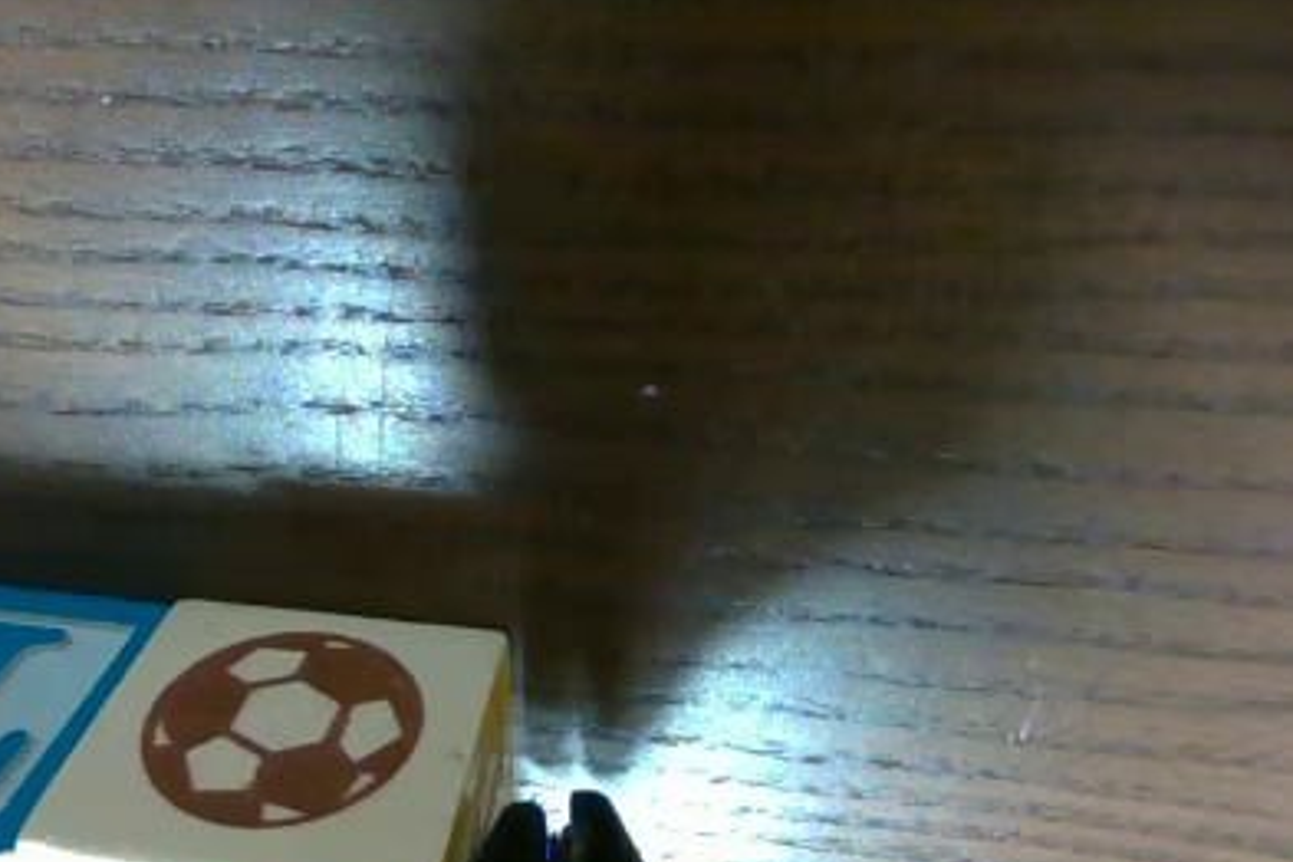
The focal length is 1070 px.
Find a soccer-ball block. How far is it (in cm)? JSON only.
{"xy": [287, 718], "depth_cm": 8.4}
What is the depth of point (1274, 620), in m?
0.082
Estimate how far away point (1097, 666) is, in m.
0.087
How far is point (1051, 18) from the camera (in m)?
0.064
